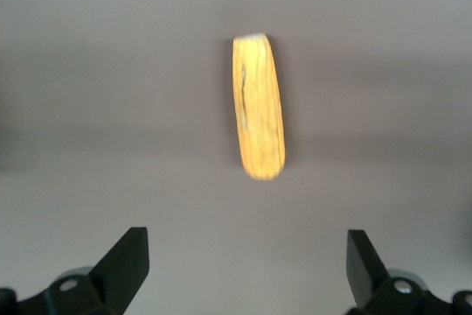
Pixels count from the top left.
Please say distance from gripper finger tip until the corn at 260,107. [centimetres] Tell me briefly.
That's about 19.5 cm.
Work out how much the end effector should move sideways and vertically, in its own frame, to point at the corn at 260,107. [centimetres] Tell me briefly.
Move 0.1 cm left and 4.5 cm up.
